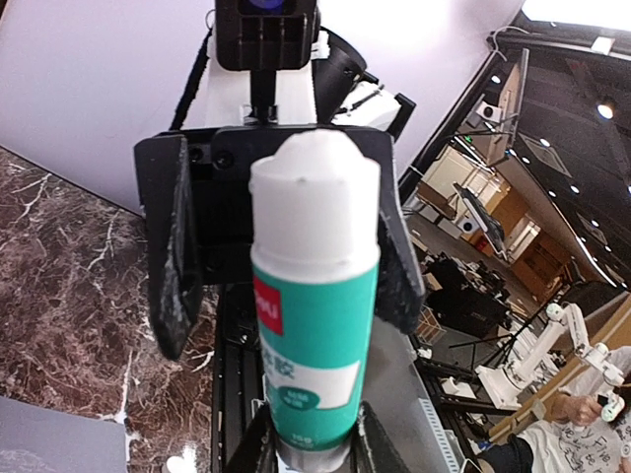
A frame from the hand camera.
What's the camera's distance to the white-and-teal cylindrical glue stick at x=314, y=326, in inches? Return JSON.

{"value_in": 2.2}

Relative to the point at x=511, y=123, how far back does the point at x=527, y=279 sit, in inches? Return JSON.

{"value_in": 153.6}

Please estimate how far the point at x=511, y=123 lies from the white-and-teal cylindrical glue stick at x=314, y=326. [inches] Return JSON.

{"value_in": 24.6}

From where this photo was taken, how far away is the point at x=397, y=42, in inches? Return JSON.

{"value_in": 23.2}

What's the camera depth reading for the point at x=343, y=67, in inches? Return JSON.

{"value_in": 8.0}

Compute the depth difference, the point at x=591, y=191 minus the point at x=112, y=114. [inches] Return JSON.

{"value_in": 119.0}

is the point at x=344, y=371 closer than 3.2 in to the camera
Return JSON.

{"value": true}

